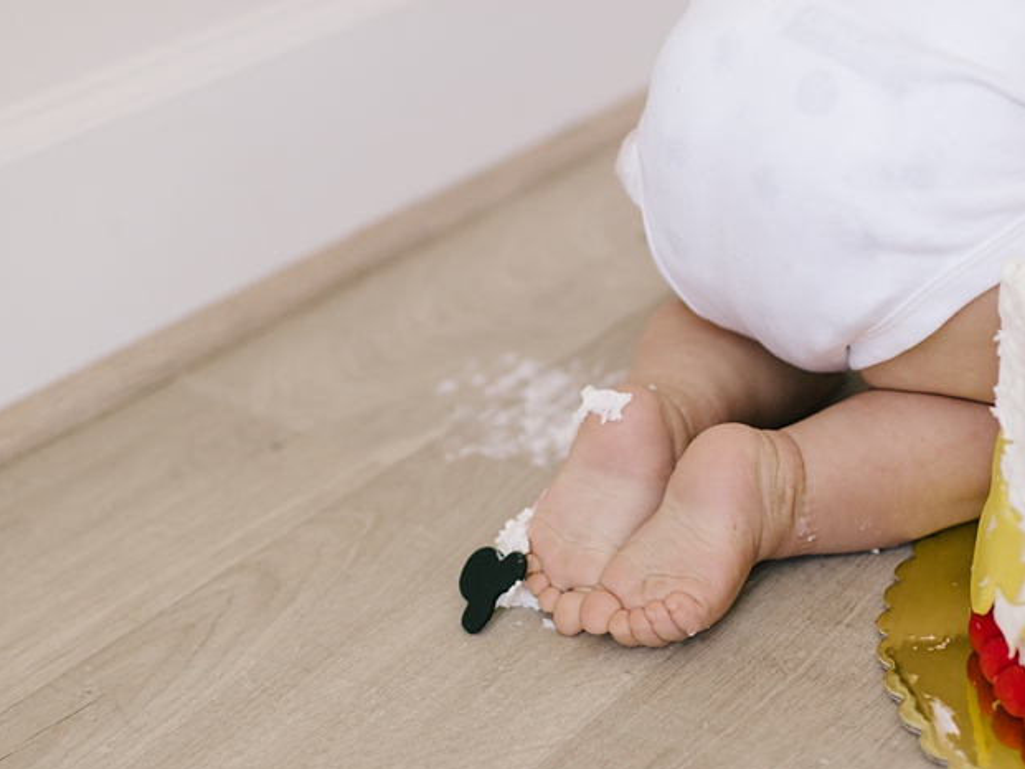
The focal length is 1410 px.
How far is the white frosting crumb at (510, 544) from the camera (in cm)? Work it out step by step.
Opposite edges: (523, 508), (529, 609)
Actual size ~ 6.1 cm
Size in the image = sqrt((529 - 523)**2 + (609 - 508)**2) = 101 px
Depth = focal length * actual size / size in the image = 1410 * 6.1 / 101 = 85.2 cm
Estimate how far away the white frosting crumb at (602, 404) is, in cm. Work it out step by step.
Opposite edges: (580, 399), (632, 399)
Actual size ~ 3.2 cm
Size in the image = 632 - 580 = 52 px
Depth = focal length * actual size / size in the image = 1410 * 3.2 / 52 = 86.8 cm
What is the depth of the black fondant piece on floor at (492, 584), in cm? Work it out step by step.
Opposite edges: (524, 553), (463, 629)
Actual size ~ 5.7 cm
Size in the image = sqrt((524 - 463)**2 + (629 - 553)**2) = 97 px
Depth = focal length * actual size / size in the image = 1410 * 5.7 / 97 = 82.9 cm
